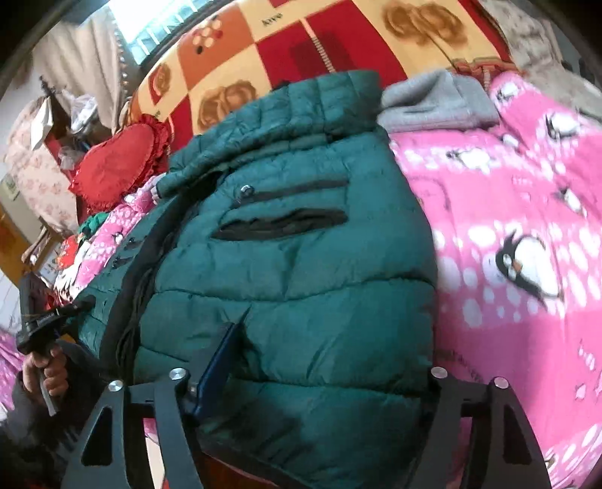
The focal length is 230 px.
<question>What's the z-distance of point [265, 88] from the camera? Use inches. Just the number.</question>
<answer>16.2</answer>
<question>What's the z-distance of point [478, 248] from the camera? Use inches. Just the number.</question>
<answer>4.3</answer>
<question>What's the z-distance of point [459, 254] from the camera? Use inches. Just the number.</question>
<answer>4.5</answer>
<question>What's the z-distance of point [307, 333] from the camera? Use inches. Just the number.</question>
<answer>4.0</answer>
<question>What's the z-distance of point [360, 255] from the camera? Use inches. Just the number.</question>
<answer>4.5</answer>
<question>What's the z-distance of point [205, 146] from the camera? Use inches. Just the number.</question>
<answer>14.1</answer>
